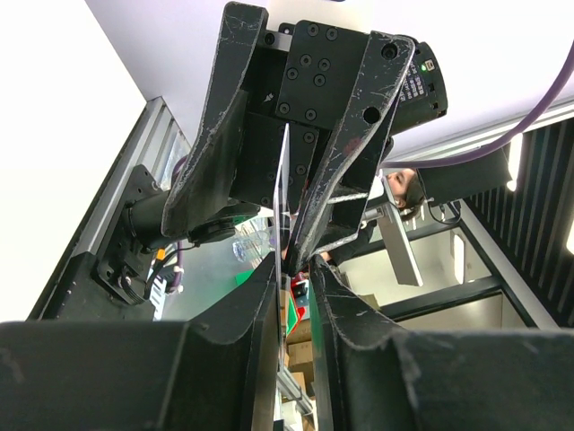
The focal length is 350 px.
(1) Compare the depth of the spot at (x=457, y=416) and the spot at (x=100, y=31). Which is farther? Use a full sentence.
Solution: Of the pair the spot at (x=457, y=416) and the spot at (x=100, y=31), the one farther out is the spot at (x=100, y=31).
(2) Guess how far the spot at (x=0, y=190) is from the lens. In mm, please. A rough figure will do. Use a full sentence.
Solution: Judging by eye, the spot at (x=0, y=190) is 273 millimetres from the camera.
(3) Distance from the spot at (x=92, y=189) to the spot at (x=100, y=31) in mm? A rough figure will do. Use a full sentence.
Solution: Taking depth into account, the spot at (x=100, y=31) and the spot at (x=92, y=189) are 270 millimetres apart.
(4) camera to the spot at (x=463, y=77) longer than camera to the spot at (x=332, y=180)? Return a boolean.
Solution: True
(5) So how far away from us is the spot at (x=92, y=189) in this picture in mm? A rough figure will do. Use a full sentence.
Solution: Along the camera's viewing axis, the spot at (x=92, y=189) is 383 millimetres out.
